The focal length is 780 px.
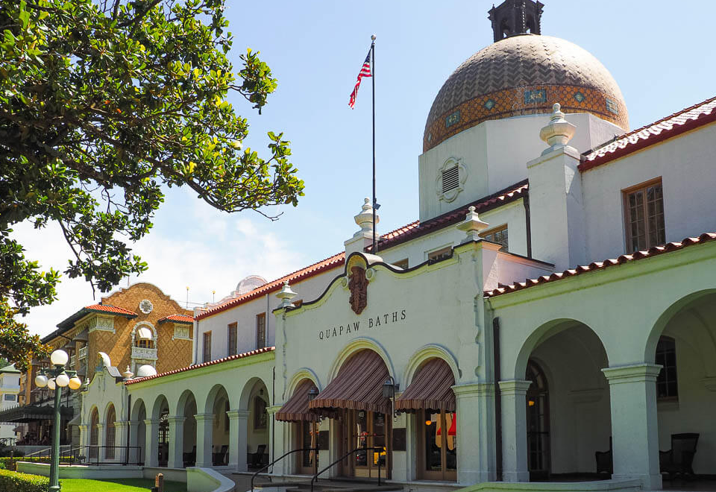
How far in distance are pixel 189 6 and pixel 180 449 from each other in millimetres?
21230

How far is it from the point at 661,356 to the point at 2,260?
44.6 ft

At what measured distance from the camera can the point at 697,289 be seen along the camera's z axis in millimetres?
12367

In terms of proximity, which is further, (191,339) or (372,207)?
(191,339)

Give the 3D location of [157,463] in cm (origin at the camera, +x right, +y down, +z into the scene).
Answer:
(-792, 860, 3102)

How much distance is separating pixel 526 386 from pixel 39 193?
9.54 metres

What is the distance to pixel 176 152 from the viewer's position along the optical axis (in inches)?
463

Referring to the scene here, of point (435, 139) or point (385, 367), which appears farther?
point (435, 139)

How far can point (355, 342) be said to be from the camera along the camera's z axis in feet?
63.8

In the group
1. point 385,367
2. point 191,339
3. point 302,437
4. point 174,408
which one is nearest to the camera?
point 385,367

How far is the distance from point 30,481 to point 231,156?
569 inches

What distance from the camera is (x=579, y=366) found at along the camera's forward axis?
17.8m

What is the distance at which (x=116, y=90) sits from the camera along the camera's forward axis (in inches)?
415

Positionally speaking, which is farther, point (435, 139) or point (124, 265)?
point (435, 139)

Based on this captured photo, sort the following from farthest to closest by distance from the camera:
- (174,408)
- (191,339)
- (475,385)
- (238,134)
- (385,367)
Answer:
(191,339), (174,408), (385,367), (475,385), (238,134)

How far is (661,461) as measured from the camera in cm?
1557

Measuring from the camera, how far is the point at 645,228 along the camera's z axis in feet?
54.8

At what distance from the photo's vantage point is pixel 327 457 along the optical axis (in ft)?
66.6

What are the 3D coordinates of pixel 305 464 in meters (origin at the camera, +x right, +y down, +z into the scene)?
(-1.46, 6.06, 21.71)

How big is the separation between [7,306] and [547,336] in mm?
12839

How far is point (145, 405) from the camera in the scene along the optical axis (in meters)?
32.3

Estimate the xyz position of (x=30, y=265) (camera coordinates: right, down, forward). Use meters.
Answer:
(-6.39, 0.39, 15.29)

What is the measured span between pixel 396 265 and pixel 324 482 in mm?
6509
